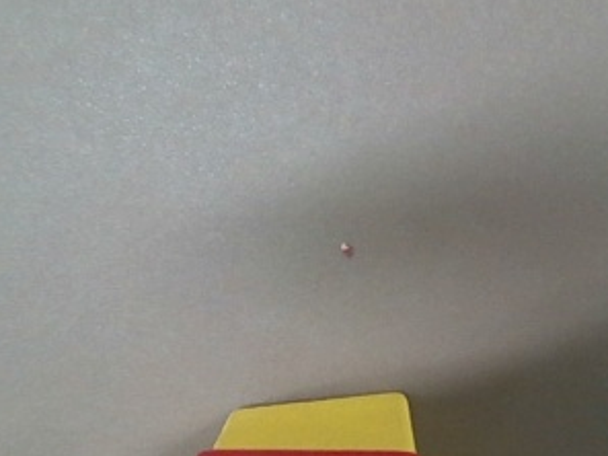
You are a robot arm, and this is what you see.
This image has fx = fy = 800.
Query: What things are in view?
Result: Grey surface, tiny reddish speck, yellow and red piece
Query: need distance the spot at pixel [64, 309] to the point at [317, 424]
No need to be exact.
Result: 8 cm
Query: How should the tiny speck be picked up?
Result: Approach slowly and pinch it gently with fine tips, since it is very small.
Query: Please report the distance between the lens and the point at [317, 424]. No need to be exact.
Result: 20 cm
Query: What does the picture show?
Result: A mostly bare grey surface with a tiny reddish speck near the middle and a yellow and red piece at the bottom edge.
